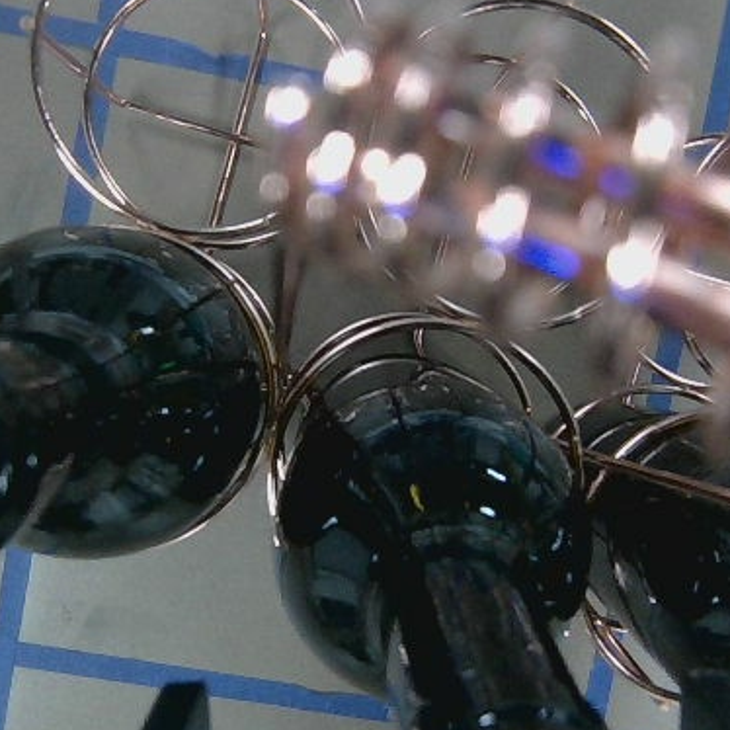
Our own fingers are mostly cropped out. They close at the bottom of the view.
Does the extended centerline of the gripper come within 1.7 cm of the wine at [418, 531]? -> No
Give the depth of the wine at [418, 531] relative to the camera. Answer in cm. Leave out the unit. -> 17.4
